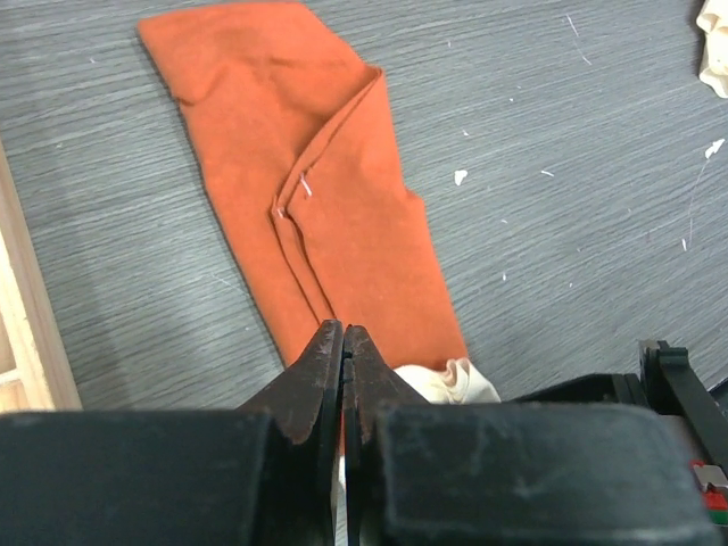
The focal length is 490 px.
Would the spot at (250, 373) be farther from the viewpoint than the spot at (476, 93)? Nope.
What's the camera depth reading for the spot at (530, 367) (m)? 0.282 metres.
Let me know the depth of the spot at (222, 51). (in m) 0.229 metres.
